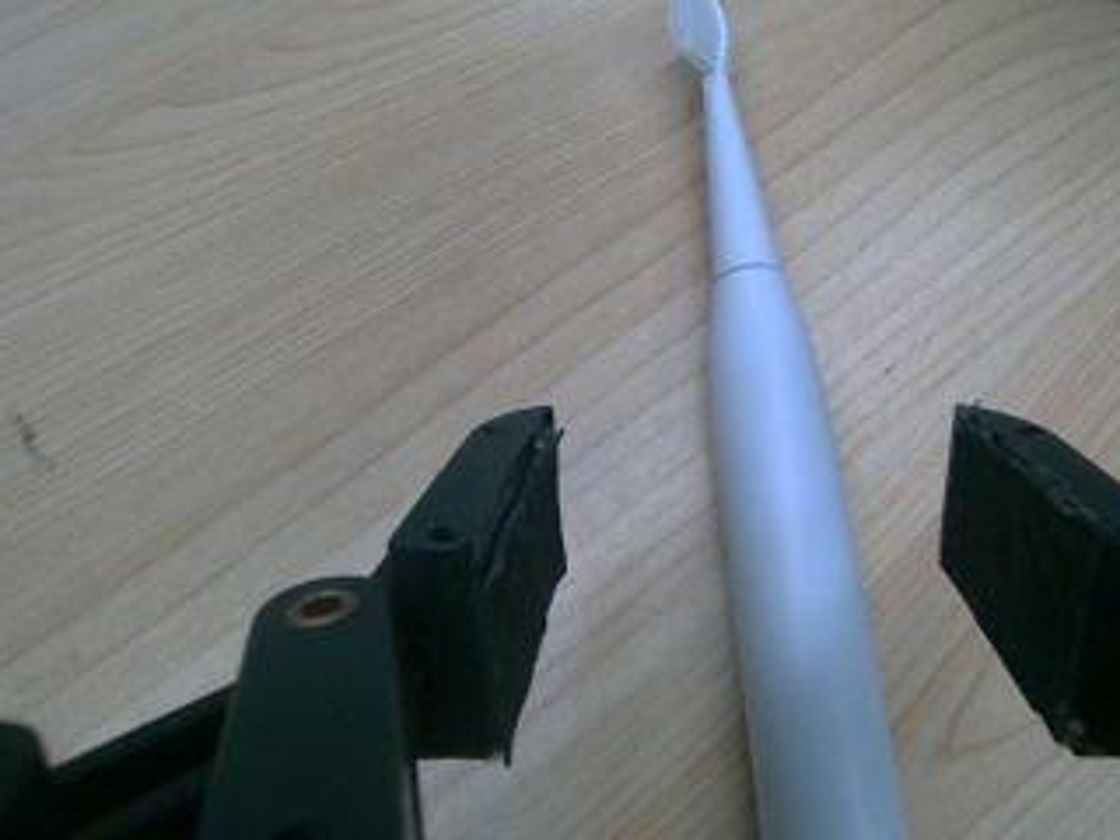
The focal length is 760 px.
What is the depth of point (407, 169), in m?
0.19
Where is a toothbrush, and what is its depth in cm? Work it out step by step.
Location: (775, 456)
Opposite edges: (710, 435), (827, 413)
Size in pixels = sqrt((827 - 710)^2 + (435 - 413)^2) = 119 px
Physical size ≈ 2.5 cm
Depth = focal length * physical size / size in pixels = 760 * 2.5 / 119 = 16.0 cm
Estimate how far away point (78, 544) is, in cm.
15.6
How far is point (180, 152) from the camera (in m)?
0.19
